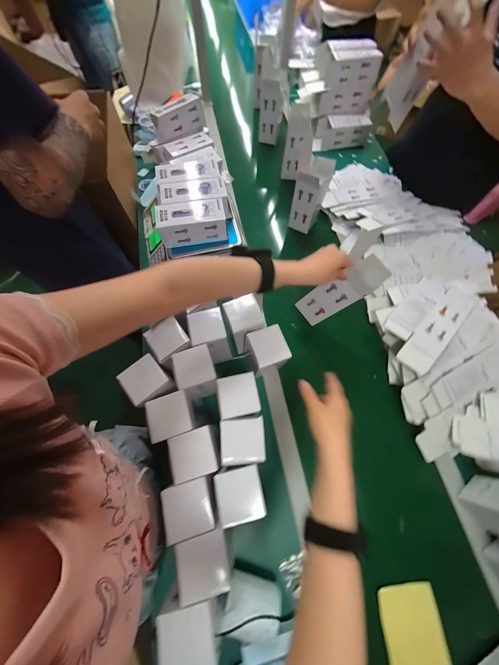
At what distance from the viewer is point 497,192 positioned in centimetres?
159.8

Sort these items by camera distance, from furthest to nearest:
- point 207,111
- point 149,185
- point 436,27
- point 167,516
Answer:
point 207,111, point 149,185, point 436,27, point 167,516

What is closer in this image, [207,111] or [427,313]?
[427,313]

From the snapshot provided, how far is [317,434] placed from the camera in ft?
0.994

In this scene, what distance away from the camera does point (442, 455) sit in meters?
0.535

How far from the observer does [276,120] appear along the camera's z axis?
0.917m

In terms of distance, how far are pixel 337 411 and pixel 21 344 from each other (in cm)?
33.7

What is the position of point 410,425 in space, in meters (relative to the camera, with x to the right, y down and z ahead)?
(0.385, 0.224, 0.558)

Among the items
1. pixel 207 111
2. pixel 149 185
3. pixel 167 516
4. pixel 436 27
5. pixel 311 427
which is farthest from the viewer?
pixel 207 111

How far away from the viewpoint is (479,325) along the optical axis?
596mm

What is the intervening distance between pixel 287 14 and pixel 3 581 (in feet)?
4.645

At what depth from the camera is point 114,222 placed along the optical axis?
0.750 m

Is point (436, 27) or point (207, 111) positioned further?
point (207, 111)

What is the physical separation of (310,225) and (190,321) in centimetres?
52.4

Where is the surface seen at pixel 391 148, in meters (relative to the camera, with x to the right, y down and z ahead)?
(0.569, -0.737, 0.932)

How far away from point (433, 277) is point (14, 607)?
0.886m

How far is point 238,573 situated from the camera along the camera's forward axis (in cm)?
43.2

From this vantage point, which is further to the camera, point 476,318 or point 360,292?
point 476,318

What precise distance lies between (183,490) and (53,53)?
2076 mm

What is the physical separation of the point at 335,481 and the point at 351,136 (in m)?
1.159

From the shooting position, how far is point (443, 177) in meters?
0.816

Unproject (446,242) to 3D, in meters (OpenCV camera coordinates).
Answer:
(0.578, -0.266, 0.684)

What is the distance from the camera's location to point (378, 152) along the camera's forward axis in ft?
3.052
